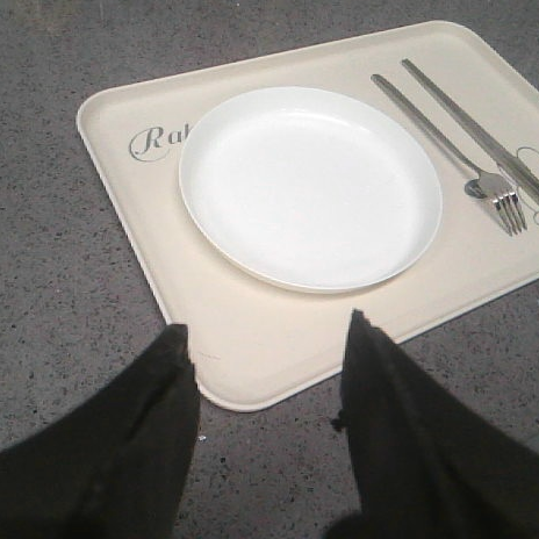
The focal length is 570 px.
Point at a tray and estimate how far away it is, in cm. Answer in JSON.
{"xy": [267, 340], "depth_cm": 33.5}
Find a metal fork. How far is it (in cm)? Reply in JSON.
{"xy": [497, 189], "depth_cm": 42.7}
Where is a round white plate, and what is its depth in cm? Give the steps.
Pixel: (308, 187)
Edge pixels: (180, 168), (440, 211)
Size in pixels = sqrt((440 - 180)^2 + (211 - 168)^2) = 264 px
Real size: about 18.0 cm
Distance = focal length * real size / size in pixels = 570 * 18.0 / 264 = 38.9 cm
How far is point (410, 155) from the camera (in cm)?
42.7
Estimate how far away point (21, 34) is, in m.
0.469
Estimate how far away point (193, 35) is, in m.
0.499
